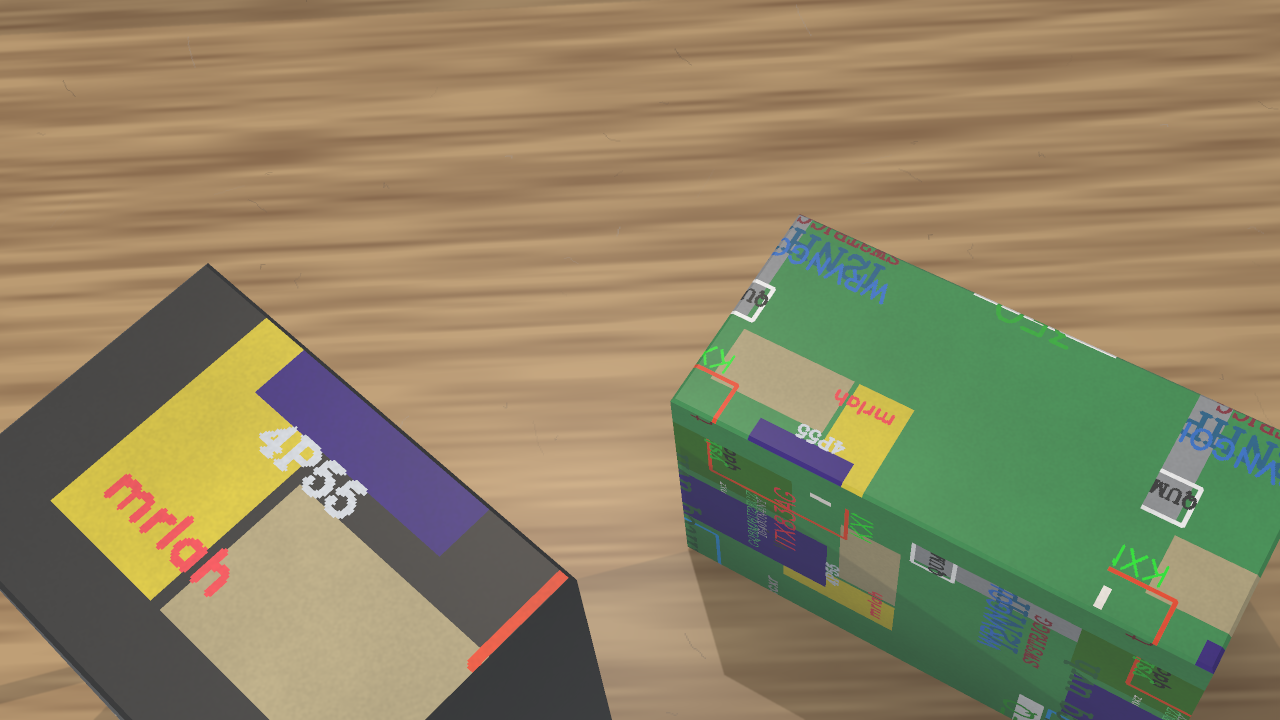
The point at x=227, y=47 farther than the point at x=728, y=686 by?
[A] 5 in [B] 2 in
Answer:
[A]
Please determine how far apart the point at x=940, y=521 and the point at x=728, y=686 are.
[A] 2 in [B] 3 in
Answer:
[B]
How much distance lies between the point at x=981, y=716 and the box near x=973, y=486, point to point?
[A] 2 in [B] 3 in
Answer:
[B]
